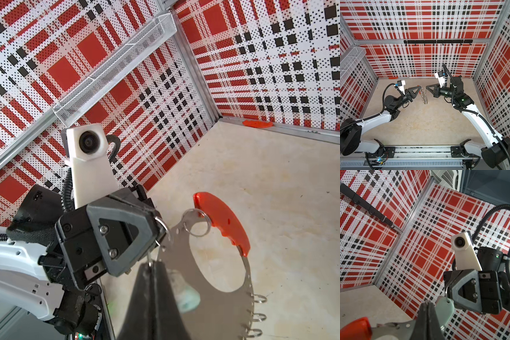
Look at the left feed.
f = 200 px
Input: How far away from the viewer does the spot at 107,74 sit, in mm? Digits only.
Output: 613
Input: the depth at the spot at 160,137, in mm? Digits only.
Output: 824
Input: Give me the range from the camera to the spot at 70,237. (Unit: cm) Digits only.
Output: 17.1
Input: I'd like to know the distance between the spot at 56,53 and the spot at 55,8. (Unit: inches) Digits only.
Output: 4.4
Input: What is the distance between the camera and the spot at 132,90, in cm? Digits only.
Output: 70.9
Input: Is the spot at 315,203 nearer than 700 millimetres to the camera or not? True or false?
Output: true
